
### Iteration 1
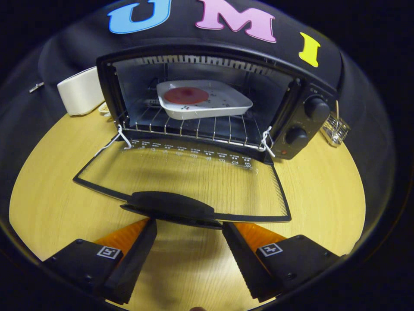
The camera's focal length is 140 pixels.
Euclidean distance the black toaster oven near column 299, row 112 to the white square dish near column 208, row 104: 0.14 m

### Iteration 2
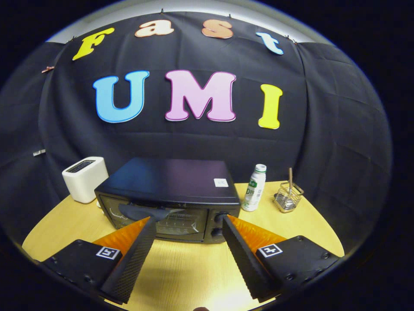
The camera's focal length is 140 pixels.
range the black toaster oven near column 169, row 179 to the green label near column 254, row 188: 0.29 m
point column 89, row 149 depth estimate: 0.63 m
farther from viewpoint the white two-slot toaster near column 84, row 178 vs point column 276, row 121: point column 276, row 121
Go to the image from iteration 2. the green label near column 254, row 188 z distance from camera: 0.44 m
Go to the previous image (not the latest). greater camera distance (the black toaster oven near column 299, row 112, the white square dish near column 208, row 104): the white square dish
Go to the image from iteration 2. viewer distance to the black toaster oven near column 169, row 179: 0.31 m
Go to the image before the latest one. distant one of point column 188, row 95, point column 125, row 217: point column 188, row 95
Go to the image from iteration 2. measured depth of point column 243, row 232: 0.11 m
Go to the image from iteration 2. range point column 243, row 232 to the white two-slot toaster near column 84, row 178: 0.57 m
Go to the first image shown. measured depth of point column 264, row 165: 0.24 m
